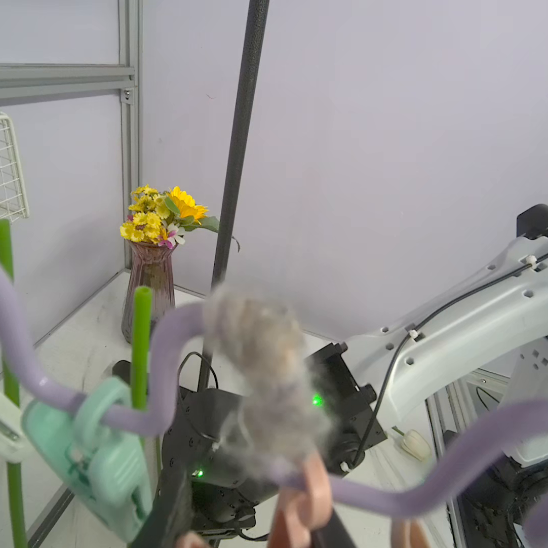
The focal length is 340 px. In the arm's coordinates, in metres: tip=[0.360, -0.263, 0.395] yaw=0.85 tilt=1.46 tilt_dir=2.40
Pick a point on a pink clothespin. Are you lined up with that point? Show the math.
Pink clothespin: pixel (293, 525)
Spot straight below the gripper: (246, 492)
Error right in the image ≈ 0.007 m
Error up in the image ≈ -0.016 m
Image right, in the arm's axes = (cos(yaw), sin(yaw)) = (cos(0.85), sin(0.85)) = (0.660, 0.751)
Image up, in the arm's axes = (-sin(yaw), cos(yaw)) = (-0.751, 0.660)
Move = error right * image right + error up * image up = 0.007 * (0.660, 0.751) + (-0.016) * (-0.751, 0.660) = (0.017, -0.005) m
Goal = tip + move = (0.360, -0.263) + (0.017, -0.005) = (0.377, -0.268) m
Distance to move = sqrt(0.017^2 + (-0.005)^2) = 0.018 m
Lined up (within 0.02 m)? 0.018 < 0.02, so yes
